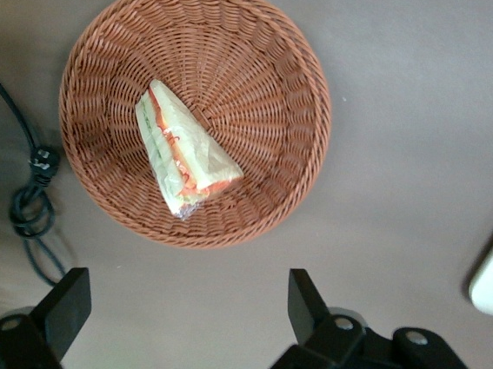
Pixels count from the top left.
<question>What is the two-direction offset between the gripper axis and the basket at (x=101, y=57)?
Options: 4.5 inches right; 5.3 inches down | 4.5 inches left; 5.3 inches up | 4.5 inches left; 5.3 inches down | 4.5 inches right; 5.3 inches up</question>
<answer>4.5 inches left; 5.3 inches up</answer>
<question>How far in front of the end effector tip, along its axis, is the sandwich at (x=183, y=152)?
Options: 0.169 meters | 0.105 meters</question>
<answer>0.169 meters</answer>
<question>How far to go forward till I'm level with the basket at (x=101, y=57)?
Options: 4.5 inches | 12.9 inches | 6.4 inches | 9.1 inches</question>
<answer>9.1 inches</answer>
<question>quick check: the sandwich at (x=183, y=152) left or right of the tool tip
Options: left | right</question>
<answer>left</answer>
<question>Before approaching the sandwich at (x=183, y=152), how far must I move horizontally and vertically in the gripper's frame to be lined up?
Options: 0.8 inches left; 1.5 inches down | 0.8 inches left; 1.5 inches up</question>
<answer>0.8 inches left; 1.5 inches up</answer>
